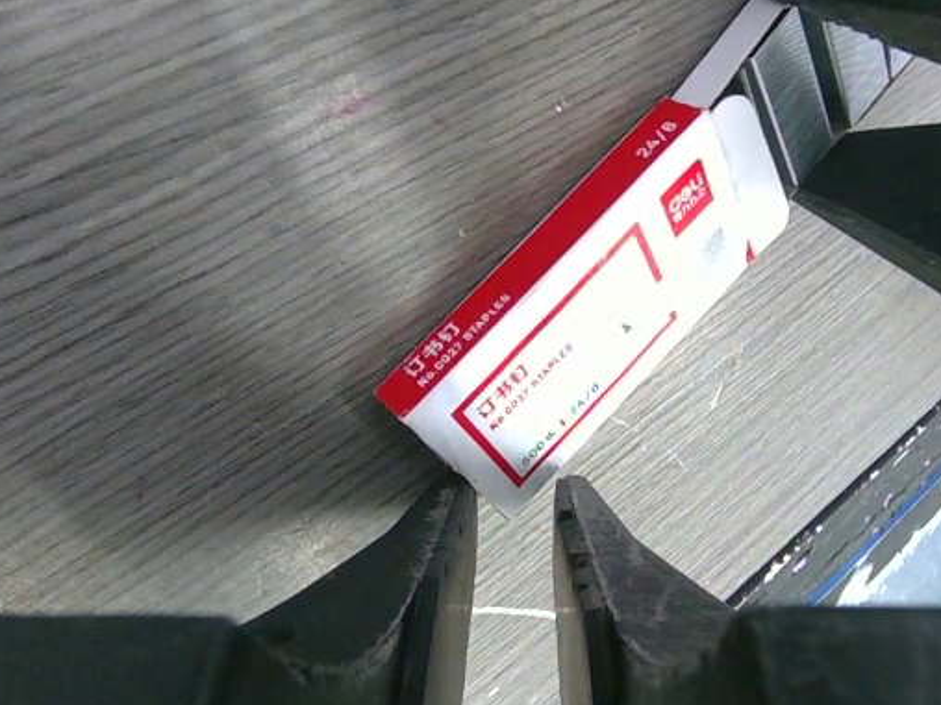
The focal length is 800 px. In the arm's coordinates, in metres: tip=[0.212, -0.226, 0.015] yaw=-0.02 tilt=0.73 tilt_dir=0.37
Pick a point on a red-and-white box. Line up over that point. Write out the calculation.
Red-and-white box: pixel (521, 374)
Going straight down, the gripper lands at: (504, 485)
Gap right in the image ~ -0.002 m
Gap up in the image ~ 0.029 m
Image right, in the arm's axes = (cos(yaw), sin(yaw)) = (cos(-0.02), sin(-0.02)) = (1.000, -0.020)
Image up, in the arm's axes = (-sin(yaw), cos(yaw)) = (0.020, 1.000)
Move = gap right * image right + gap up * image up = -0.002 * (1.000, -0.020) + 0.029 * (0.020, 1.000) = (-0.001, 0.029) m
Goal = tip + move = (0.212, -0.226) + (-0.001, 0.029) = (0.211, -0.197) m
Distance to move = sqrt((-0.001)**2 + 0.029**2) = 0.029 m
Lined up before the move (within 0.02 m)? 0.029 >= 0.02, so no
